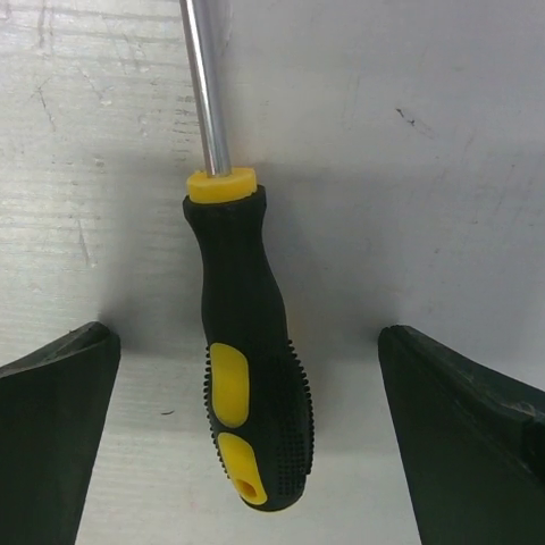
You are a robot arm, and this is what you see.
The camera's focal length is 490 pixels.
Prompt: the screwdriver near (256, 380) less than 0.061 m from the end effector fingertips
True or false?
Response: True

